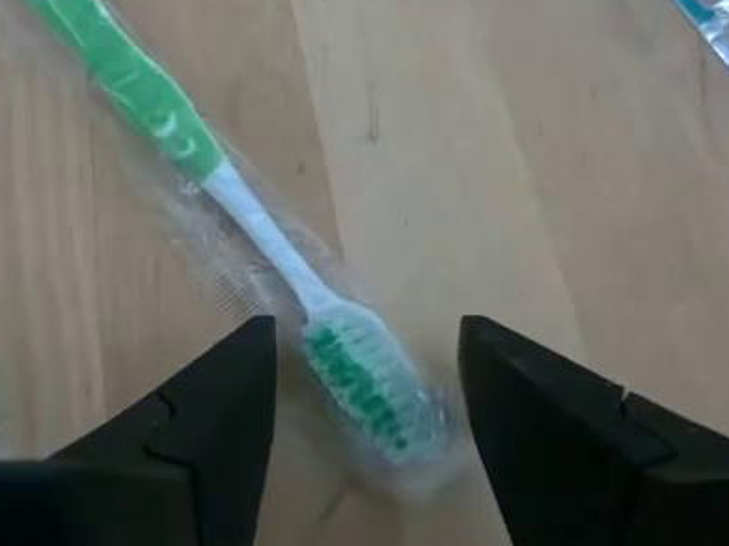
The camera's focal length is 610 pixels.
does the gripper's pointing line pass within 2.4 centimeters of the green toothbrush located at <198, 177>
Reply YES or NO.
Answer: NO.
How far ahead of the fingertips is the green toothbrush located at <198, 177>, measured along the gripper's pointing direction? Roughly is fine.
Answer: About 2 centimeters along the axis.
